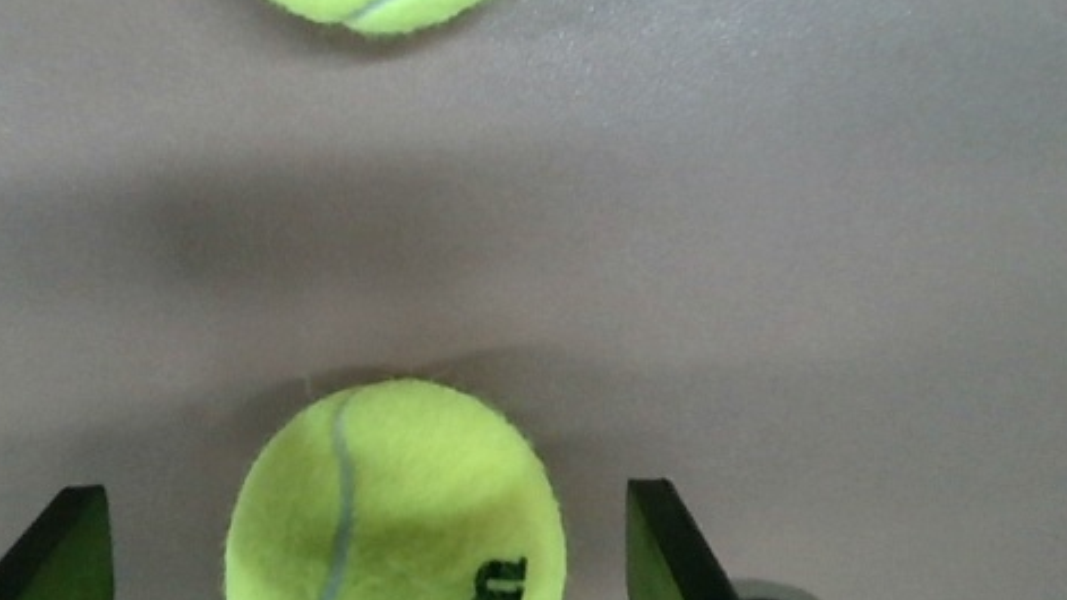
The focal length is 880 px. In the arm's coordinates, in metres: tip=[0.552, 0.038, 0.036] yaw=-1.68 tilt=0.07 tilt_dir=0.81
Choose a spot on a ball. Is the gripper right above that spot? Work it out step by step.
Ball: at (395, 551)
Spot straight below the gripper: (368, 499)
Gap right in the image ≈ 0.006 m
Gap up in the image ≈ -0.001 m
Image right, in the arm's axes = (cos(yaw), sin(yaw)) = (cos(-1.68), sin(-1.68)) = (-0.109, -0.994)
Image up, in the arm's axes = (-sin(yaw), cos(yaw)) = (0.994, -0.109)
Move = gap right × image right + gap up × image up = 0.006 × (-0.109, -0.994) + (-0.001) × (0.994, -0.109) = (-0.002, -0.006) m
Target = tip + move = (0.552, 0.038) + (-0.002, -0.006) = (0.550, 0.032) m
Length of the move = √((-0.002)² + (-0.006)²) = 0.006 m
Lined up (within 0.02 m)? 0.006 < 0.02, so yes
